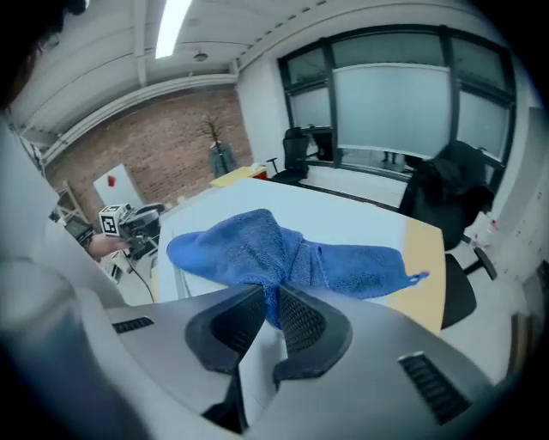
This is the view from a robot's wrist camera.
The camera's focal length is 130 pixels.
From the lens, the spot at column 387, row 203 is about 5.2ft away.
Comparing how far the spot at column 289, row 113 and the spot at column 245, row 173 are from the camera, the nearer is the spot at column 245, row 173.
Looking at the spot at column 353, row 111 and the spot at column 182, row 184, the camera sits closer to the spot at column 353, row 111.
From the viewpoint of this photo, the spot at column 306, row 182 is 8.2ft away.
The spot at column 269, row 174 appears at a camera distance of 10.2ft.
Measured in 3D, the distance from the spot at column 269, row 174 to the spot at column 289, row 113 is 4.7ft.
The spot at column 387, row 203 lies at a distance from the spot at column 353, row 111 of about 4.9ft.
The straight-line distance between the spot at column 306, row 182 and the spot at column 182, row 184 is 8.4ft.
